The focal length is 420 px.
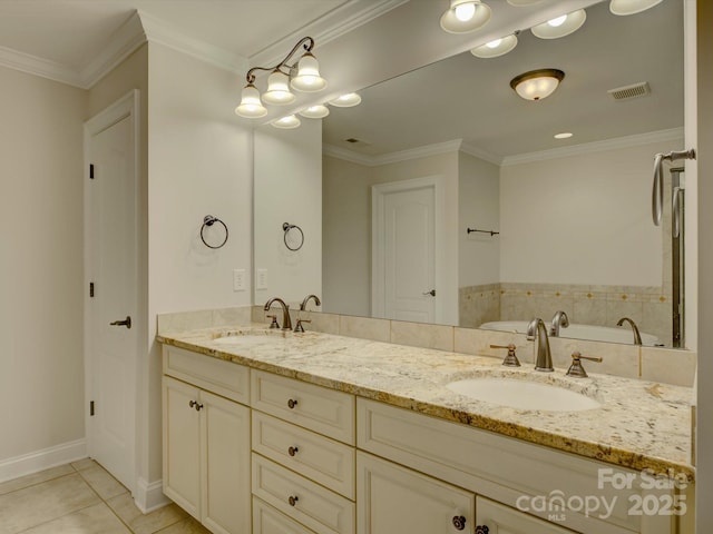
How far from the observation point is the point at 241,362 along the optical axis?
165cm

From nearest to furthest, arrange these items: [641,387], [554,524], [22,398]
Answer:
[554,524]
[641,387]
[22,398]

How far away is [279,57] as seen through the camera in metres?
2.35

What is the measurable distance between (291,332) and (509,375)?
1.26 meters

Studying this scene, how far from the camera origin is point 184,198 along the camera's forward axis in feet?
7.43

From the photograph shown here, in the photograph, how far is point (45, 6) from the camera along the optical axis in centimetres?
200

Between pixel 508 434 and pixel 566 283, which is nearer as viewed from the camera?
pixel 508 434

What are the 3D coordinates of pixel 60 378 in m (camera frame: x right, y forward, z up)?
(-1.88, 2.65, -0.71)

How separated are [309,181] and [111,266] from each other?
1288mm

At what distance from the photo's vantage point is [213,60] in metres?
2.37

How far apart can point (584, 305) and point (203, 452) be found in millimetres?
1683

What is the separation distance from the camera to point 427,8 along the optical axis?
1.74 metres

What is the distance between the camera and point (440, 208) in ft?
6.18

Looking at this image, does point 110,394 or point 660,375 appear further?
point 110,394

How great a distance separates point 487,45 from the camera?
160 cm

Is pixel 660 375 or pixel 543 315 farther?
pixel 543 315

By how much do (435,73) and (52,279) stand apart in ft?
8.38

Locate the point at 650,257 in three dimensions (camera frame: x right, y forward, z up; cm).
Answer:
(93, 132, 3)

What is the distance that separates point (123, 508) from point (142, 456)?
0.27 m

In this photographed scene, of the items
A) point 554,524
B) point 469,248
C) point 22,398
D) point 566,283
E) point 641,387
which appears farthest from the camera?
point 22,398

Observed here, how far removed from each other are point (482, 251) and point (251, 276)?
145 cm

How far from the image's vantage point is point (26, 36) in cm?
227

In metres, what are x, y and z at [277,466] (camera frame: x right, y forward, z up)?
(-0.29, 1.51, -0.73)
